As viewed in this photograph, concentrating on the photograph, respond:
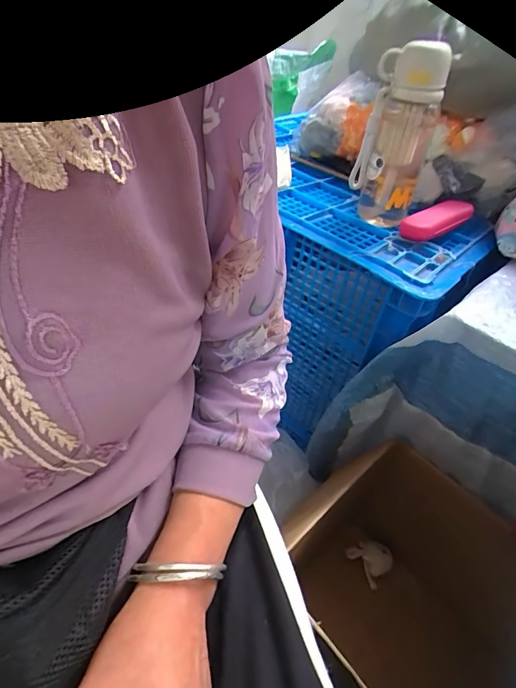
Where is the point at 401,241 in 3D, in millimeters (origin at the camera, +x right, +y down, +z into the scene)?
(202, -145, 549)

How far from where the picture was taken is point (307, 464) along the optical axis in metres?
0.69

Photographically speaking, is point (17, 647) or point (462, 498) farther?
point (462, 498)

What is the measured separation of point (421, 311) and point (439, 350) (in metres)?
0.05

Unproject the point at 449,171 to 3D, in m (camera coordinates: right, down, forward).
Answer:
(0.293, -0.264, 0.595)

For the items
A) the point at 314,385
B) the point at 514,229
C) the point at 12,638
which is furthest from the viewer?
the point at 314,385

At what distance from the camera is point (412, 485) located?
1.961 feet

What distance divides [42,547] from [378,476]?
21.92 inches

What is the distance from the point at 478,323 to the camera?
0.45 metres

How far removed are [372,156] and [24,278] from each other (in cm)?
52.2

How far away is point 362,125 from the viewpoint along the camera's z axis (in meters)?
0.70

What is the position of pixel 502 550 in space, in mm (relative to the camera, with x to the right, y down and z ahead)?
(312, 264, 497)

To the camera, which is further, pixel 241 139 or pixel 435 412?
pixel 435 412

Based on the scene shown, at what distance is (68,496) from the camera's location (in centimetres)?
24.4

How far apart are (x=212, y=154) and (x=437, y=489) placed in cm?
54.2

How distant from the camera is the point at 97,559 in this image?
0.26 metres

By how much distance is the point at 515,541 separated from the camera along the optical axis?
18.80 inches

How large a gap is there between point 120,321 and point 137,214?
55 millimetres

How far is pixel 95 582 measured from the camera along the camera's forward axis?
0.826ft

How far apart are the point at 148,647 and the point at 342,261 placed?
1.542 feet

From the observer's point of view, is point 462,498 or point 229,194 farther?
point 462,498

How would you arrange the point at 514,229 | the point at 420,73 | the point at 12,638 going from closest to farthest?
the point at 12,638 < the point at 420,73 < the point at 514,229

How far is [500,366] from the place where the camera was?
0.44 m
